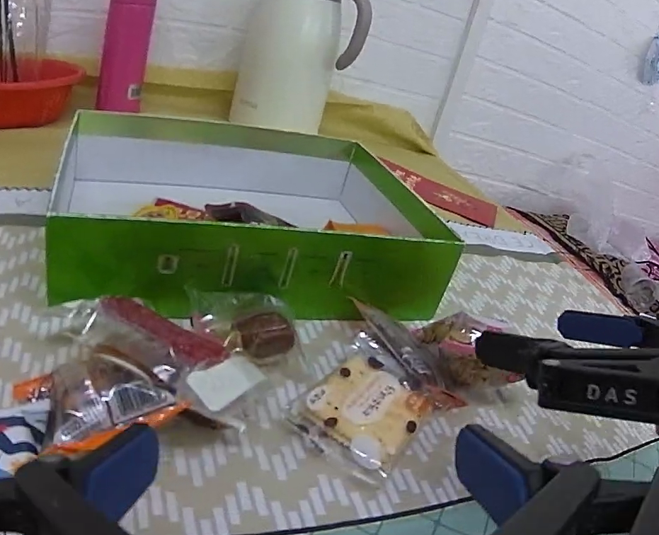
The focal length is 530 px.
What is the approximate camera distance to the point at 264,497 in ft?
0.742

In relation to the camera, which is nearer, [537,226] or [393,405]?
[393,405]

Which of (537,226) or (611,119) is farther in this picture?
(611,119)

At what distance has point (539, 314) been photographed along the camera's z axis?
464 millimetres

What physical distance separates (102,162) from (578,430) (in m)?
0.452

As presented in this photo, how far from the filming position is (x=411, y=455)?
275 millimetres

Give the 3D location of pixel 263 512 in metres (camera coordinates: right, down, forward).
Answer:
(-0.030, 0.111, 0.220)

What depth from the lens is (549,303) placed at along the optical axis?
0.489m

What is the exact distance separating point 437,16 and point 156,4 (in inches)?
17.91

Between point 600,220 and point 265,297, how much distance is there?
85.0 centimetres

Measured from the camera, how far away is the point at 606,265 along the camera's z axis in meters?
0.890

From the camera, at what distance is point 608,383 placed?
0.601 feet

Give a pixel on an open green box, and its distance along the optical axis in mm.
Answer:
(243, 265), 314 mm

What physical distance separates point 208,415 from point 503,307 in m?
0.316

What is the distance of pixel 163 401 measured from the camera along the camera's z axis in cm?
21.2

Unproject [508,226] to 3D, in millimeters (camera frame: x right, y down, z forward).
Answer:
(233, -56, 660)

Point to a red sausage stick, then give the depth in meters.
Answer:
[165,328], 0.253 meters

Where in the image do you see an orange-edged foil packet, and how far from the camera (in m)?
(102, 406), 0.196 m

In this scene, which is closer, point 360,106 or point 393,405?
point 393,405

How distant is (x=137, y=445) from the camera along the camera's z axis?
0.395 feet
